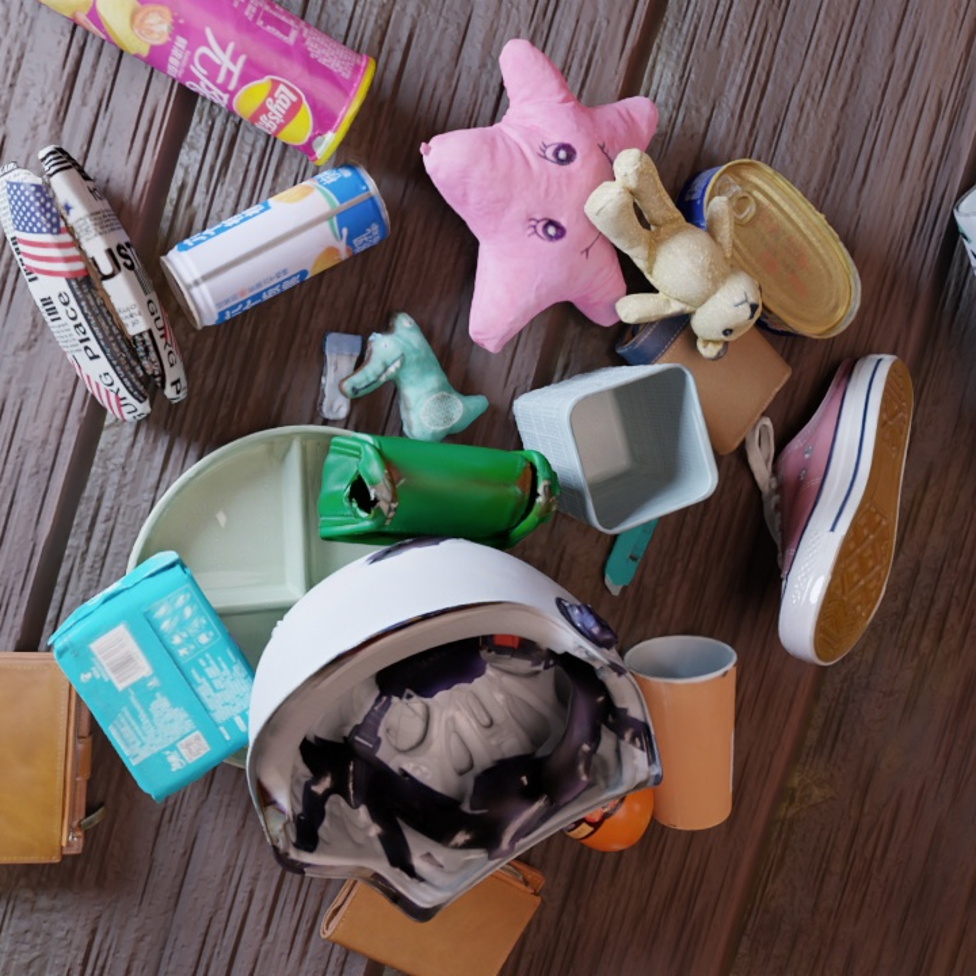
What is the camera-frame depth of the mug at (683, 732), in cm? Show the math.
Opposite edges: (680, 635), (680, 830)
Actual span parallel to the image plane ≈ 14.0 cm
Span in pixels = 830 - 635 = 195 px
Focal length ≈ 1240 px
Distance = focal length · actual span / span in pixels = 1240 · 14.0 / 195 = 89.0 cm
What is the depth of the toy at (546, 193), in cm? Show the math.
Opposite edges: (507, 41), (507, 342)
Actual span parallel to the image plane ≈ 19.3 cm
Span in pixels = 342 - 41 = 301 px
Distance = focal length · actual span / span in pixels = 1240 · 19.3 / 301 = 79.5 cm
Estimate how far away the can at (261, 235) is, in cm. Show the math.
Opposite edges: (175, 295), (379, 193)
Actual span parallel to the image plane ≈ 14.0 cm
Span in pixels = √((379 - 175)² + (295 - 193)²) = 228 px
Distance = focal length · actual span / span in pixels = 1240 · 14.0 / 228 = 76.1 cm
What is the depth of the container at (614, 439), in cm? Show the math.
Opposite edges: (522, 446), (696, 387)
Actual span parallel to the image plane ≈ 12.1 cm
Span in pixels = √((696 - 522)² + (446 - 387)²) = 184 px
Distance = focal length · actual span / span in pixels = 1240 · 12.1 / 184 = 81.5 cm
